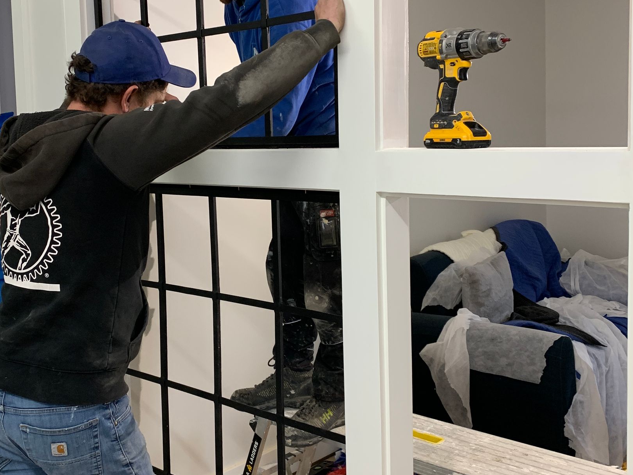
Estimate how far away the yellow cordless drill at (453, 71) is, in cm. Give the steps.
Edge pixels: (463, 29), (463, 148)
Real span ≈ 24.4 cm
Span in pixels = 148 − 29 = 119 px
Focal length ≈ 760 px
Distance = focal length × real span / span in pixels = 760 × 24.4 / 119 = 155.8 cm
